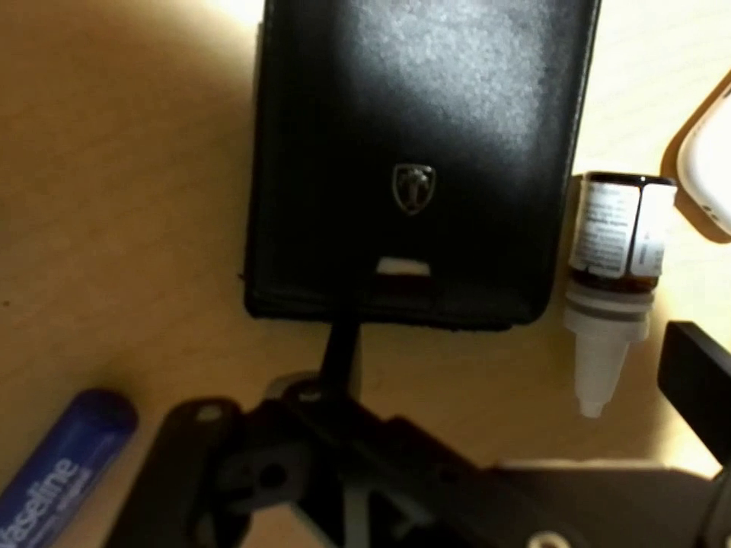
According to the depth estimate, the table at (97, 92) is 15cm from the camera.
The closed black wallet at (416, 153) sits 14cm from the camera.
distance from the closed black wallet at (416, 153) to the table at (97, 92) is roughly 8cm
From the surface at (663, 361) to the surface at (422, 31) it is 11cm.
